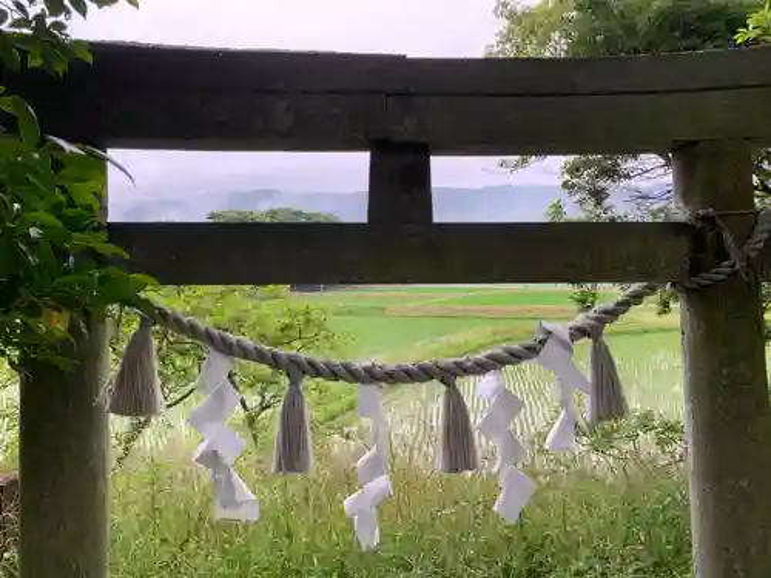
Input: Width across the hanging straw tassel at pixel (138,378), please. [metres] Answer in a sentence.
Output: The width of the hanging straw tassel at pixel (138,378) is 0.15 m.
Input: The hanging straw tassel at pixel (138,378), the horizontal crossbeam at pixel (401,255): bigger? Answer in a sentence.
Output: Regardless of how they appear in the image, the bigger of the hanging straw tassel at pixel (138,378) and the horizontal crossbeam at pixel (401,255) is the horizontal crossbeam.
